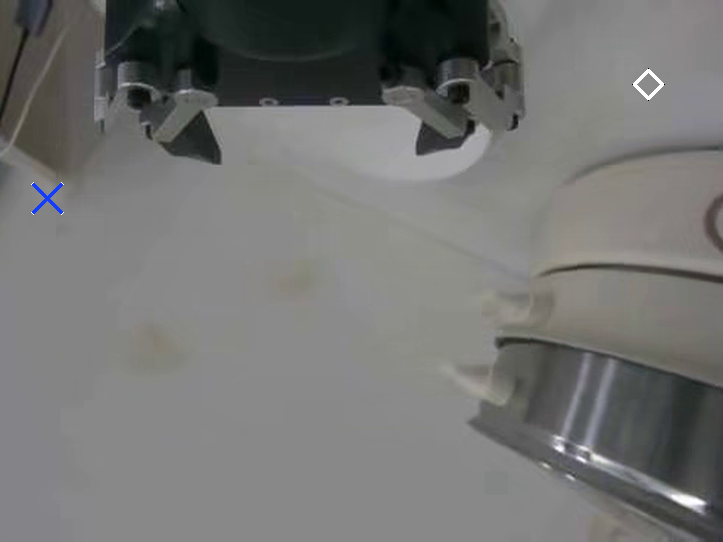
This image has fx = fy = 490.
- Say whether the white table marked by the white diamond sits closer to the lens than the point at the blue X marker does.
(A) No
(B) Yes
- B
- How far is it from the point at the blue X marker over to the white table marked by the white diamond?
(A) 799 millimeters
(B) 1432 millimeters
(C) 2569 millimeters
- A
